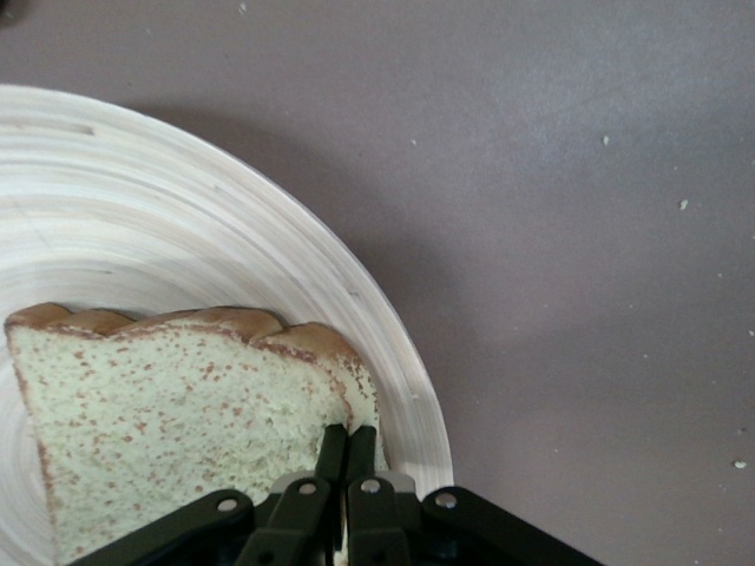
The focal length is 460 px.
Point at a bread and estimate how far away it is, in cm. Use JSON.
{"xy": [158, 412], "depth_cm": 16.2}
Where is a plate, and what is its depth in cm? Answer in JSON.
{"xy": [126, 215], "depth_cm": 16.1}
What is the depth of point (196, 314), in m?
0.164
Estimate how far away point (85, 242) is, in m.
0.166
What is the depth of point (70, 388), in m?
0.161
